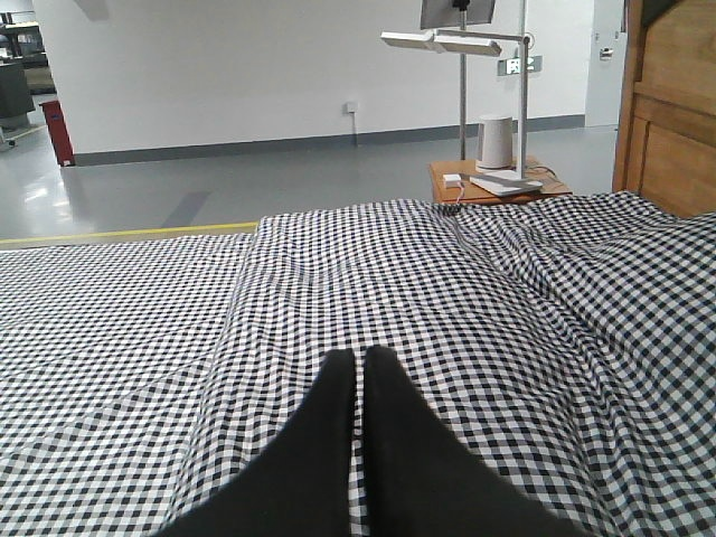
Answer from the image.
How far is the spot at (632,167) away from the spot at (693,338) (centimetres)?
Around 88.6 cm, point to point.
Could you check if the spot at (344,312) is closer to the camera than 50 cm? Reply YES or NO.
NO.
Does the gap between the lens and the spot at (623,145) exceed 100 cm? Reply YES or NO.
YES.
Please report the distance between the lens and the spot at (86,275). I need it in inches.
Looks like 57.1 in.
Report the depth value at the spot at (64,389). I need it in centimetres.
95.6 cm, roughly.
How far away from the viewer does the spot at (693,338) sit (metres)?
Roughly 0.719 m from the viewpoint.
